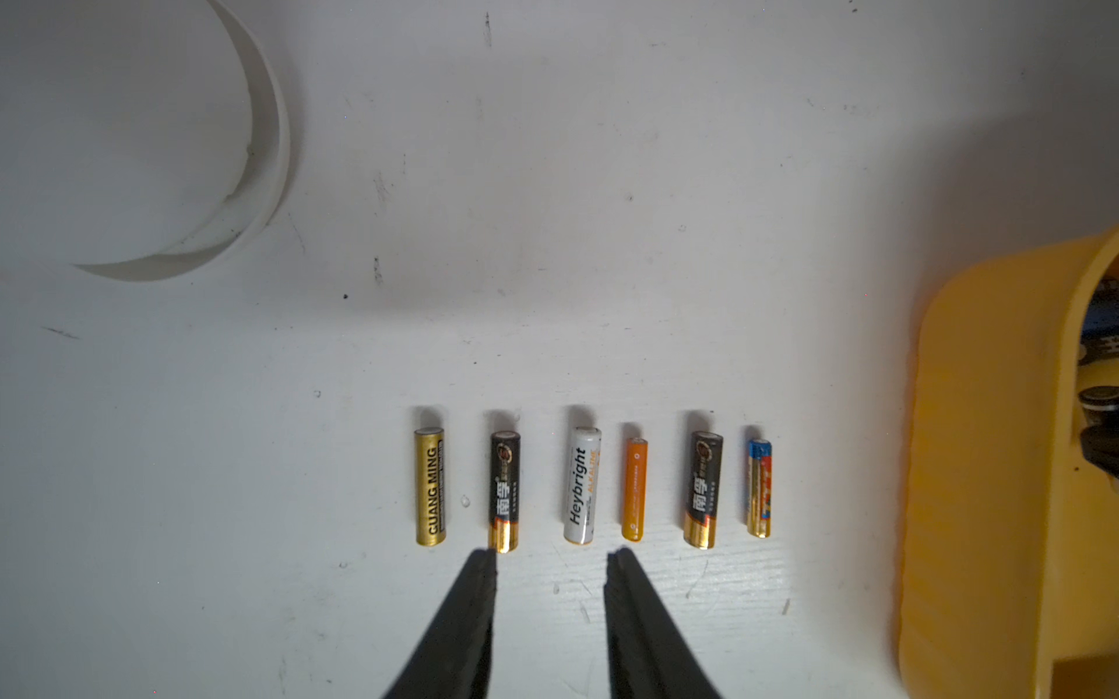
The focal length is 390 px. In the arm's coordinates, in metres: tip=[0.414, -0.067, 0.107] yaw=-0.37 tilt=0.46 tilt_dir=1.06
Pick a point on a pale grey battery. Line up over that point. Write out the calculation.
Pale grey battery: pixel (584, 435)
Going straight down, the gripper lands at: (541, 452)
Offset right in the image ≈ 0.018 m
Offset up in the image ≈ 0.010 m
Image right, in the arm's axes = (cos(yaw), sin(yaw)) = (cos(-0.37), sin(-0.37)) = (0.932, -0.362)
Image up, in the arm's axes = (-sin(yaw), cos(yaw)) = (0.362, 0.932)
Move = offset right × image right + offset up × image up = 0.018 × (0.932, -0.362) + 0.010 × (0.362, 0.932) = (0.020, 0.003) m
New position = tip + move = (0.414, -0.067) + (0.020, 0.003) = (0.434, -0.064) m
Length of the move = √(0.020² + 0.003²) = 0.02022 m
Lined up before the move (within 0.02 m)? 0.02022 ≥ 0.02, so no
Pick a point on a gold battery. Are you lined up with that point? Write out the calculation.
Gold battery: pixel (429, 438)
Going straight down, the gripper lands at: (541, 452)
Offset right in the image ≈ -0.051 m
Offset up in the image ≈ 0.010 m
Image right, in the arm's axes = (cos(yaw), sin(yaw)) = (cos(-0.37), sin(-0.37)) = (0.932, -0.362)
Image up, in the arm's axes = (-sin(yaw), cos(yaw)) = (0.362, 0.932)
Move = offset right × image right + offset up × image up = -0.051 × (0.932, -0.362) + 0.010 × (0.362, 0.932) = (-0.044, 0.028) m
New position = tip + move = (0.414, -0.067) + (-0.044, 0.028) = (0.370, -0.039) m
Length of the move = √((-0.044)² + 0.028²) = 0.052 m
Lined up (within 0.02 m)? 0.052 ≥ 0.02, so no
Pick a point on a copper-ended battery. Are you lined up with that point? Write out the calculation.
Copper-ended battery: pixel (701, 508)
Going straight down, the gripper lands at: (541, 452)
Offset right in the image ≈ 0.073 m
Offset up in the image ≈ -0.022 m
Image right, in the arm's axes = (cos(yaw), sin(yaw)) = (cos(-0.37), sin(-0.37)) = (0.932, -0.362)
Image up, in the arm's axes = (-sin(yaw), cos(yaw)) = (0.362, 0.932)
Move = offset right × image right + offset up × image up = 0.073 × (0.932, -0.362) + (-0.022) × (0.362, 0.932) = (0.060, -0.047) m
New position = tip + move = (0.414, -0.067) + (0.060, -0.047) = (0.474, -0.114) m
Length of the move = √(0.060² + (-0.047)²) = 0.076 m
Lined up (within 0.02 m)? 0.076 ≥ 0.02, so no
